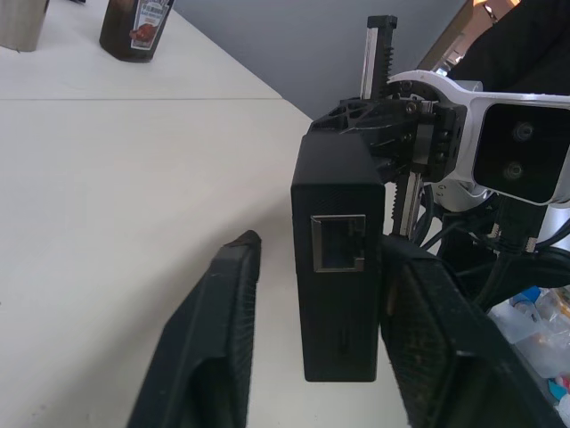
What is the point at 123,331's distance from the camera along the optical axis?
0.176 meters

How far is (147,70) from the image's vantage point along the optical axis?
401 millimetres

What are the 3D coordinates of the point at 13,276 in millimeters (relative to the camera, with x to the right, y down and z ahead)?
(-130, 29, 167)

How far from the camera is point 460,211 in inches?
11.58

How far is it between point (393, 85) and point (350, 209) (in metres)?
0.108

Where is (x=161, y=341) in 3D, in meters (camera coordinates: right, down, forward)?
(-0.023, 0.023, 0.065)

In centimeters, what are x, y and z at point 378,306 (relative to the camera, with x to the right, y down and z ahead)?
(2.3, 2.2, 8.6)

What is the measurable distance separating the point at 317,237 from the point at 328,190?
0.011 m

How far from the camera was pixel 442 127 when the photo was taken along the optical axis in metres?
0.151

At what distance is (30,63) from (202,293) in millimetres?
338

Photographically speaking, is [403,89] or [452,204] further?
[452,204]

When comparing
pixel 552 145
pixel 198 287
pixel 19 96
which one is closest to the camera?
pixel 198 287

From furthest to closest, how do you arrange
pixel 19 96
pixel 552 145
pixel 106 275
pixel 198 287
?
1. pixel 19 96
2. pixel 106 275
3. pixel 552 145
4. pixel 198 287

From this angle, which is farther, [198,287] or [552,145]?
[552,145]

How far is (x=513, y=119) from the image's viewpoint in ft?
0.483

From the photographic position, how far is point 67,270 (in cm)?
18.3

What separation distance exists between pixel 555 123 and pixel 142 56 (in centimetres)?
41.9

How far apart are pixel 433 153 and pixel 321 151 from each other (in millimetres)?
79

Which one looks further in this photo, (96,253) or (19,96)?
(19,96)

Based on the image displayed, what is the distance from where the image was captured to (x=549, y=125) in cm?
13.7

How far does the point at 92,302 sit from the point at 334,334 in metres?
0.142

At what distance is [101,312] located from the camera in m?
0.177

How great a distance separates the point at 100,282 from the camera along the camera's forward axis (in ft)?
0.617
